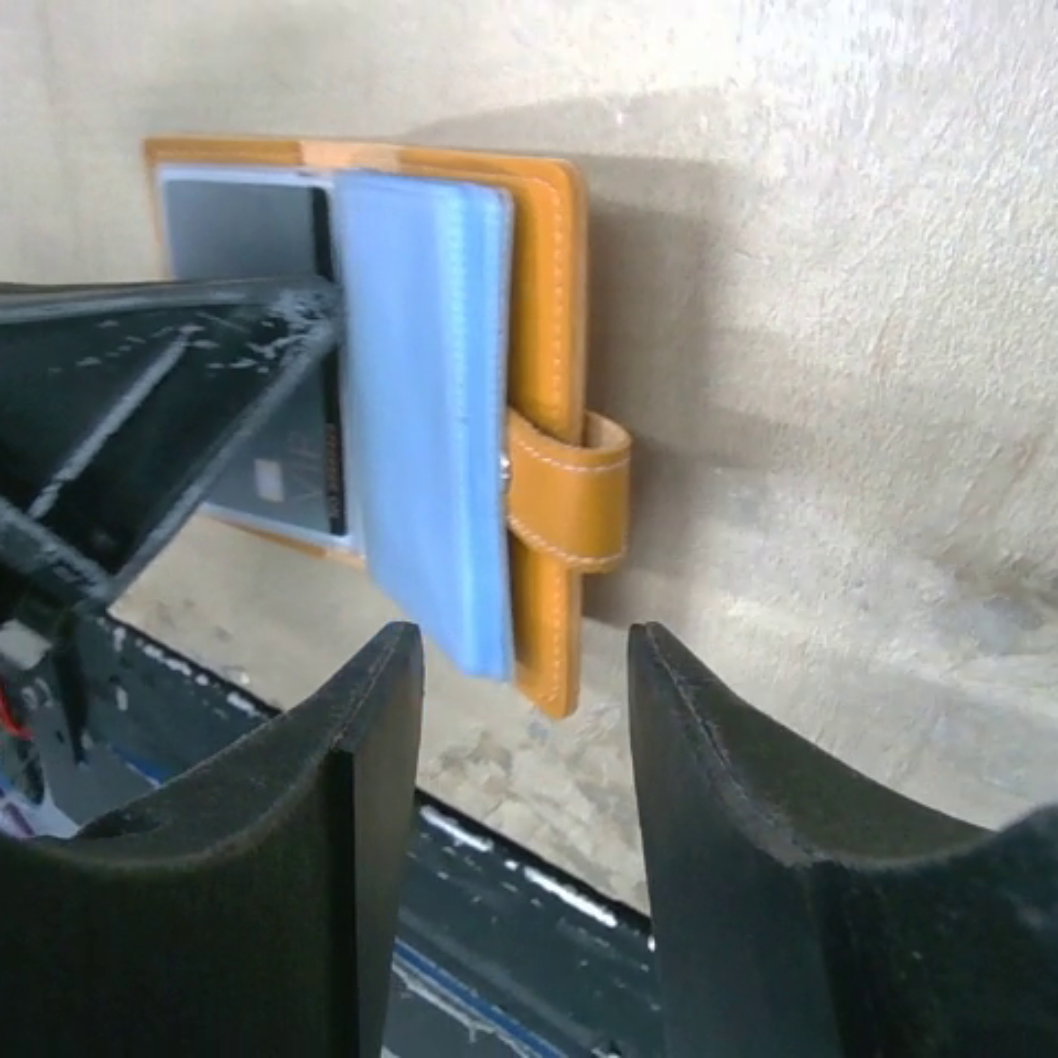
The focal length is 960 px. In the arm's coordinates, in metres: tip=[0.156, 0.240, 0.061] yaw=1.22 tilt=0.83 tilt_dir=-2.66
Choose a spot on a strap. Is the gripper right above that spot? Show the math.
Strap: pixel (569, 474)
Going straight down, the gripper lands at: (695, 545)
Error right in the image ≈ -0.008 m
Error up in the image ≈ 0.021 m
Image right, in the arm's axes = (cos(yaw), sin(yaw)) = (cos(1.22), sin(1.22)) = (0.344, 0.939)
Image up, in the arm's axes = (-sin(yaw), cos(yaw)) = (-0.939, 0.344)
Move = error right × image right + error up × image up = -0.008 × (0.344, 0.939) + 0.021 × (-0.939, 0.344) = (-0.022, 0.000) m
New position = tip + move = (0.156, 0.240) + (-0.022, 0.000) = (0.134, 0.240) m
Length of the move = √((-0.022)² + 0.000²) = 0.022 m
Lined up (within 0.02 m)? 0.022 ≥ 0.02, so no
